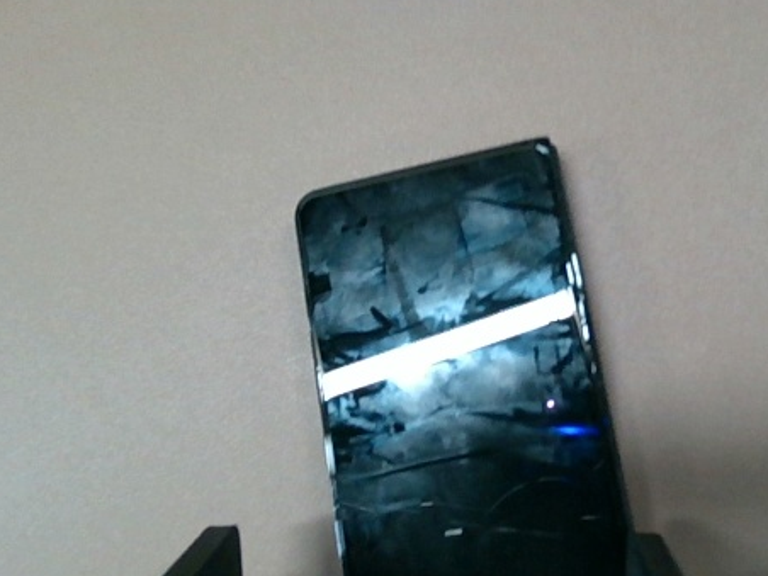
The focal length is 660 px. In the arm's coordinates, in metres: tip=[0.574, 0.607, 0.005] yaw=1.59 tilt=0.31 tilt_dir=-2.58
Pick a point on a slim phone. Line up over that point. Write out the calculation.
Slim phone: at (485, 519)
Where the gripper would land: (440, 547)
Error right in the image ≈ 0.012 m
Error up in the image ≈ 0.008 m
Image right, in the arm's axes = (cos(yaw), sin(yaw)) = (cos(1.59), sin(1.59)) = (-0.019, 1.000)
Image up, in the arm's axes = (-sin(yaw), cos(yaw)) = (-1.000, -0.019)
Move = error right × image right + error up × image up = 0.012 × (-0.019, 1.000) + 0.008 × (-1.000, -0.019) = (-0.008, 0.012) m
Goal = tip + move = (0.574, 0.607) + (-0.008, 0.012) = (0.566, 0.619) m
Length of the move = √((-0.008)² + 0.012²) = 0.014 m
Lined up before moving (within 0.02 m)? 0.014 < 0.02, so yes
